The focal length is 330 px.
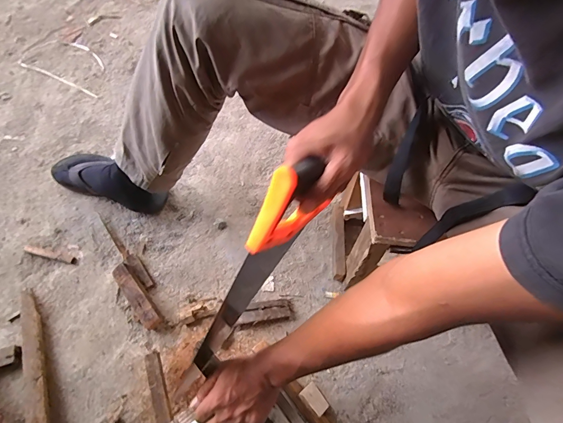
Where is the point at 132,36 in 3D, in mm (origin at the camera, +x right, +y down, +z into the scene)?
(-486, -565, 1084)

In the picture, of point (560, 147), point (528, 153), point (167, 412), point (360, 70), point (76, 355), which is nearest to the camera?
point (560, 147)

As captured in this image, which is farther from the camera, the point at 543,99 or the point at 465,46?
the point at 465,46

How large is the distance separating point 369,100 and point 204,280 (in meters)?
0.497

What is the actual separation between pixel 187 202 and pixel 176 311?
0.840 feet

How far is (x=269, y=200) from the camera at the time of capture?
1.042 ft

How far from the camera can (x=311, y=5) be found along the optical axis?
0.424 m

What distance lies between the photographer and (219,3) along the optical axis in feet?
1.283

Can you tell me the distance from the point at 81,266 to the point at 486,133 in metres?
0.731

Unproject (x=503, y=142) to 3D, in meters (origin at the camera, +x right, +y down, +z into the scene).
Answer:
(0.169, -0.052, 0.263)

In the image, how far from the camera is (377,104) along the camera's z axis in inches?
13.62

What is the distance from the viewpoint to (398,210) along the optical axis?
53.3 centimetres

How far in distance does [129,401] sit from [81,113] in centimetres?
74.7

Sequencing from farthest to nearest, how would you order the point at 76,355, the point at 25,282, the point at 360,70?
the point at 25,282 → the point at 76,355 → the point at 360,70

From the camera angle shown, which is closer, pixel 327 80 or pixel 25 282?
pixel 327 80

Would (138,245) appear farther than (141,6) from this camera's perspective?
No

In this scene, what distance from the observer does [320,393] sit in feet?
1.853

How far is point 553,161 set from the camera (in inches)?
8.69

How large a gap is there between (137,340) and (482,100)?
637 millimetres

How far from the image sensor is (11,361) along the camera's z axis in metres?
0.566

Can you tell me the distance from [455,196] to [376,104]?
0.177 m

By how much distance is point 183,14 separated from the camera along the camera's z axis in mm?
396

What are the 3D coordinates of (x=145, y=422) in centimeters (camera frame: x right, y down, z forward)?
(-23.0, 35.5, 54.8)
